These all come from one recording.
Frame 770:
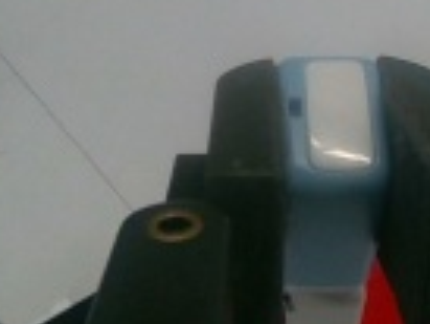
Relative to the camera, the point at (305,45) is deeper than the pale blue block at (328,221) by 16 cm.
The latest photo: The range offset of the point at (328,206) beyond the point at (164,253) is 2 cm.
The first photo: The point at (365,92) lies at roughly 9 cm from the camera.
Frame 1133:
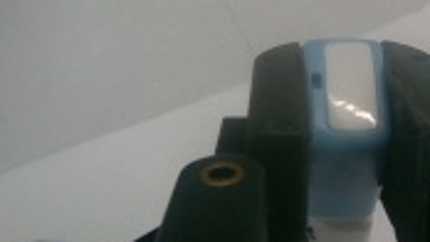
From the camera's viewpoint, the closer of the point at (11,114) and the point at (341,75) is the point at (341,75).
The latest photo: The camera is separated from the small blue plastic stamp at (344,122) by 9 cm.
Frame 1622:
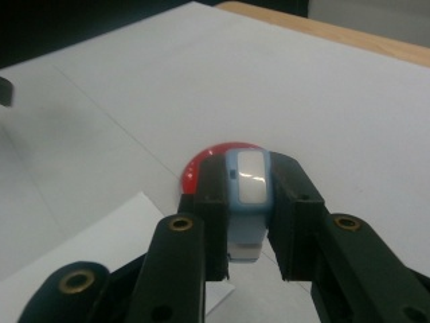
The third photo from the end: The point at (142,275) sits 7 cm from the camera.
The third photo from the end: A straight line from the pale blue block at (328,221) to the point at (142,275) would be 3 cm long.
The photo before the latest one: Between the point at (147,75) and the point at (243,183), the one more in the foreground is the point at (243,183).
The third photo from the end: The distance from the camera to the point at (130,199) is 22 cm.
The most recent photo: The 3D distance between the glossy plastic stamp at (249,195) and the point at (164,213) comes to 14 cm.
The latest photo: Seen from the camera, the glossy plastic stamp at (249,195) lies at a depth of 9 cm.
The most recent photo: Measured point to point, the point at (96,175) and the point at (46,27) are 40 cm apart.
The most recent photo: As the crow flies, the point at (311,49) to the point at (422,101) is 16 cm.
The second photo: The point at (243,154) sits 8 cm from the camera.
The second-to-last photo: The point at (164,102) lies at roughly 18 cm from the camera.
